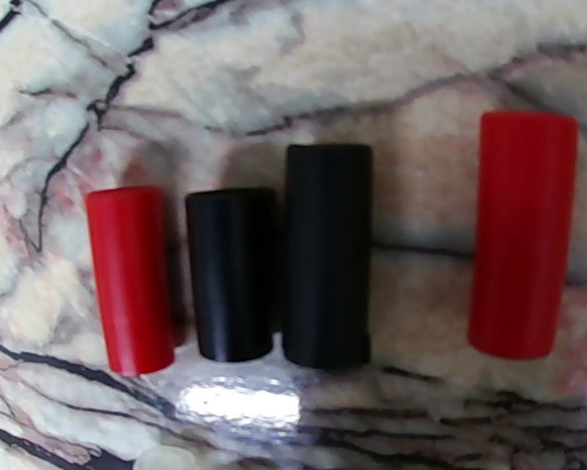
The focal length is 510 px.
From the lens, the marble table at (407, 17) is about 0.084 m away.
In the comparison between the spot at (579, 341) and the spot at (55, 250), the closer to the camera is the spot at (579, 341).
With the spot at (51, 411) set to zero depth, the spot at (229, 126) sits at -0.034 m.
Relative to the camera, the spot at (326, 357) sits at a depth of 0.085 m.
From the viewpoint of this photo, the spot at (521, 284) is 0.072 m away.
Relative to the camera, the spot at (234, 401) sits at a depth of 0.109 m.
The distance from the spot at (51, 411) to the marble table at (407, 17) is 0.139 m.
